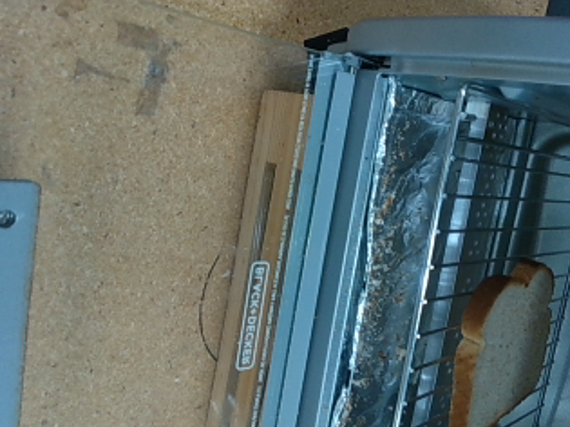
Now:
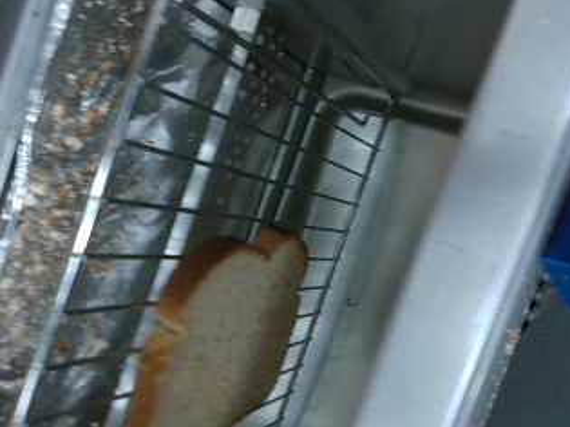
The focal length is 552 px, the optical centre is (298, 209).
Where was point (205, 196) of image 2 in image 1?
[463, 241]
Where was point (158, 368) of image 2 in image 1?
[470, 367]
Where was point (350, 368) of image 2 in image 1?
out of view
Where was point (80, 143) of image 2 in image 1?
[382, 221]
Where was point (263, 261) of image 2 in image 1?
[524, 288]
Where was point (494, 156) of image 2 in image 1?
out of view
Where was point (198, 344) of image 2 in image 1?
[490, 350]
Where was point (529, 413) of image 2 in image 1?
out of view
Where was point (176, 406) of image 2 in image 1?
[481, 393]
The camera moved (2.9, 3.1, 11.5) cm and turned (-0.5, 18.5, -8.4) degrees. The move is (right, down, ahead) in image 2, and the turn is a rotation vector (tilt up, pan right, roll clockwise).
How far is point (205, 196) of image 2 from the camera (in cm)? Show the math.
In image 1: (463, 241)
Lens distortion: small
With the camera's turn undone = (463, 241) rotated by (0.5, -18.5, 8.4) degrees = (275, 245)
Shift in x = 275 - 205 = 70 px
Pixels from centre = 275 - 298 = -23 px
Depth = (focal length · move right - pixels from centre · move ahead) / shift = (552 · 2.9 - (-23) · 11.5) / 70 = (1600.8 - (-264.5)) / 70 = 1865.3 / 70 = 26.6 cm
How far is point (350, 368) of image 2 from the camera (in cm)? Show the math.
In image 1: out of view, so can't triangulate
Estimated depth ≈ 36.0 cm
